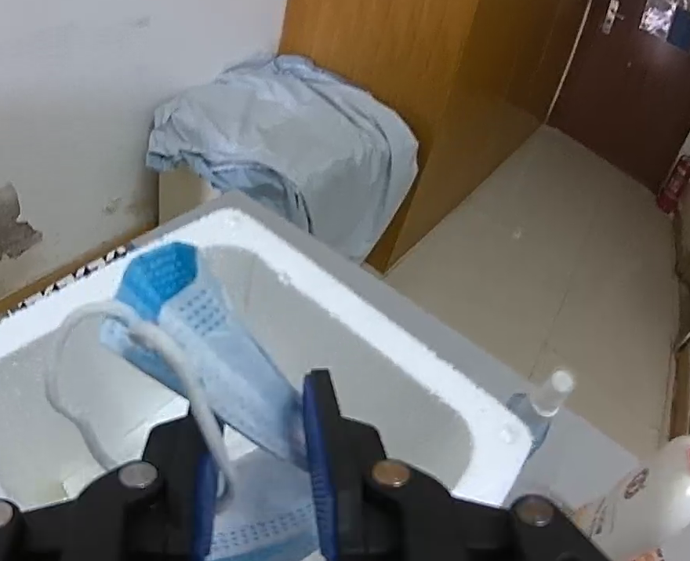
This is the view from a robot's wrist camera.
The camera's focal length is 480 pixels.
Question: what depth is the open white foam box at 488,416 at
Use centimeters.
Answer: 18.1

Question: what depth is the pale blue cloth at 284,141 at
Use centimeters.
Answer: 110.1

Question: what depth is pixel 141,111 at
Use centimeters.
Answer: 111.5

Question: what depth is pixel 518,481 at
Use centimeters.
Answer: 34.3

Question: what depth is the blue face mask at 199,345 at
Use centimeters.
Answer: 10.3

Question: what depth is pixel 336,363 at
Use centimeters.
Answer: 20.9

